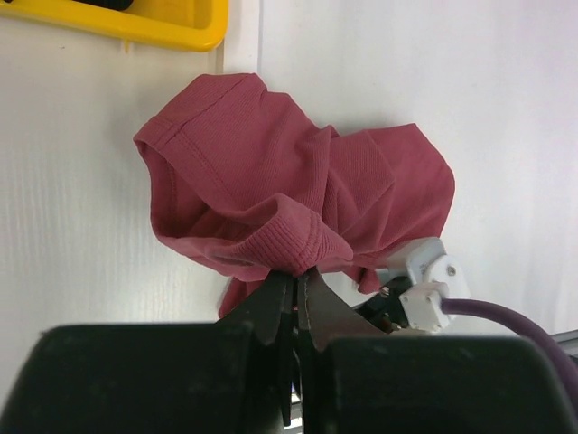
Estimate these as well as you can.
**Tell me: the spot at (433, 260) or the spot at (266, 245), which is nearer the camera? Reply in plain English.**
The spot at (266, 245) is closest.

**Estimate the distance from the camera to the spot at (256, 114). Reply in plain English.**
Roughly 11 in from the viewpoint.

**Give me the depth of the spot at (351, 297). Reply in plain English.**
Estimated at 15 in.

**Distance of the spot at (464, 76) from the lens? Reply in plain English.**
Its depth is about 16 in.

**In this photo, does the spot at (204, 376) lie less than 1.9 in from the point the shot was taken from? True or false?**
True.

